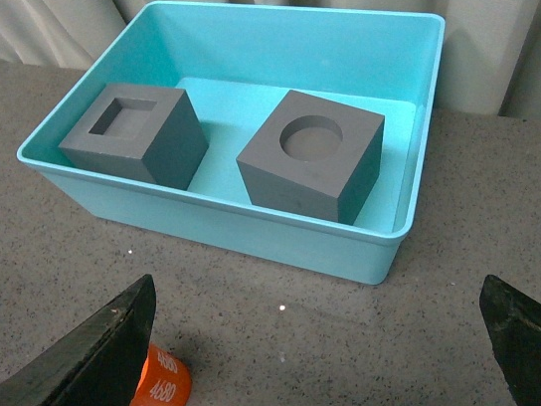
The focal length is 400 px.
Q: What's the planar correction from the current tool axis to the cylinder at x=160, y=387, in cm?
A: left 8.4 centimetres, then down 16.3 centimetres
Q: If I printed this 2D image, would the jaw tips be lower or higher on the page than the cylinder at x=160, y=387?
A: higher
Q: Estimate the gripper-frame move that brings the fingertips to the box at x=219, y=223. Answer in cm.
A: left 5.5 centimetres, then down 10.4 centimetres, then forward 18.2 centimetres
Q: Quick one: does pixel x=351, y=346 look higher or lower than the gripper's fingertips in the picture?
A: lower
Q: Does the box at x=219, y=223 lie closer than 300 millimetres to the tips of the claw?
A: yes
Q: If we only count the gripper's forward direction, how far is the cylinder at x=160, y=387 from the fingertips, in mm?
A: 81 millimetres
